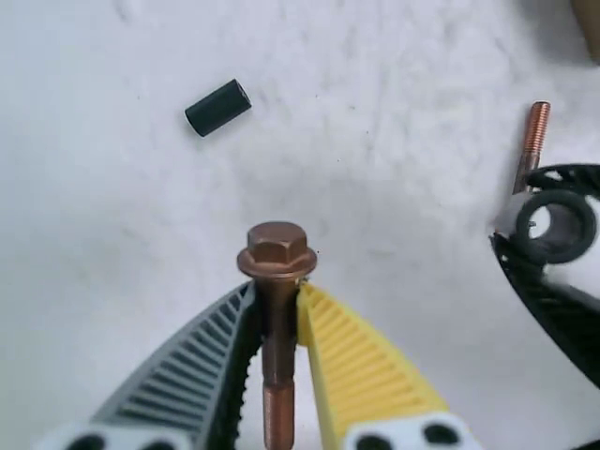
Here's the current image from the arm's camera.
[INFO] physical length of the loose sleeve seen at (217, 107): 3.8 centimetres
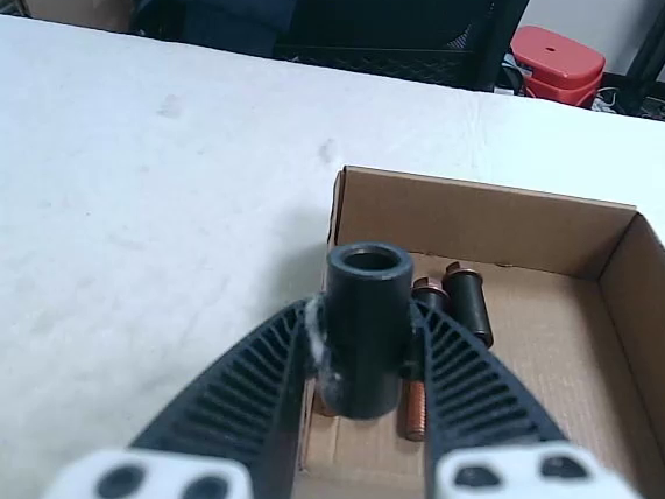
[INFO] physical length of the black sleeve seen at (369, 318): 4.1 centimetres
